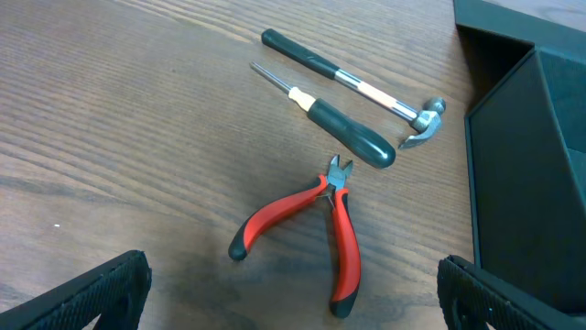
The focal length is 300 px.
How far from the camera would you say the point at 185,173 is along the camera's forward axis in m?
0.204

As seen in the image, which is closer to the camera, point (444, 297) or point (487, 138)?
point (444, 297)

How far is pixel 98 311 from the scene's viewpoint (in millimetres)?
72

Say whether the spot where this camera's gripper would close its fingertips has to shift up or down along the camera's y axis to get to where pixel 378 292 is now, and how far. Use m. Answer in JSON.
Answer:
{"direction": "down", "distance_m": 0.045}

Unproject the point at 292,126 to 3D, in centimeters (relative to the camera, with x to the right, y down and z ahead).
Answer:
(-0.3, -3.1, 24.1)

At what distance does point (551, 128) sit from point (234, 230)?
0.198 metres

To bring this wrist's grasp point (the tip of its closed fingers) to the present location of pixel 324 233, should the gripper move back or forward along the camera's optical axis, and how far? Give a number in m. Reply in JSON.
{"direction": "forward", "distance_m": 0.104}

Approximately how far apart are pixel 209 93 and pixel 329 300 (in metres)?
0.179

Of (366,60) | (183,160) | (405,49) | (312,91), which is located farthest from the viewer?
(405,49)

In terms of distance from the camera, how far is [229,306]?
6.59 inches

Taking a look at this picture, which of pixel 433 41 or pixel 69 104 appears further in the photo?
pixel 433 41

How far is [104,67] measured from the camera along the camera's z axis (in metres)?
0.240

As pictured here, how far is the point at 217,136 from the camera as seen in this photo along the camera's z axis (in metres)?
0.224

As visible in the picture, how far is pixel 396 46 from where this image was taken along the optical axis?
0.322 metres

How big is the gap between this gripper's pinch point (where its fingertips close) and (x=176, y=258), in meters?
0.108

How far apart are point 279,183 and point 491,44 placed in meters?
0.324

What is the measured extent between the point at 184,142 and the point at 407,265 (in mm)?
177

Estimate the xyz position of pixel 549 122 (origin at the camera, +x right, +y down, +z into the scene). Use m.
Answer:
(0.148, -0.025, 0.171)

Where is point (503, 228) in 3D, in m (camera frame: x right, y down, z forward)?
(0.134, 0.041, 0.190)

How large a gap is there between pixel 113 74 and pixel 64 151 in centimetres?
7.6

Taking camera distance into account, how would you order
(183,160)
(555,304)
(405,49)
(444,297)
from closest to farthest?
(444,297) → (555,304) → (183,160) → (405,49)

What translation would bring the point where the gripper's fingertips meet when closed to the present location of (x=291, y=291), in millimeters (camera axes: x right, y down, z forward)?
(-2, 41, 82)

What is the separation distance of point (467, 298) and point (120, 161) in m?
0.209

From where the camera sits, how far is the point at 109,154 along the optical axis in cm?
20.2

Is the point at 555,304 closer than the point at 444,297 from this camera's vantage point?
No

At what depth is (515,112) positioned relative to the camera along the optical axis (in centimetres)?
20.2

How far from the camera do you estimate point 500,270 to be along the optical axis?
0.612 ft
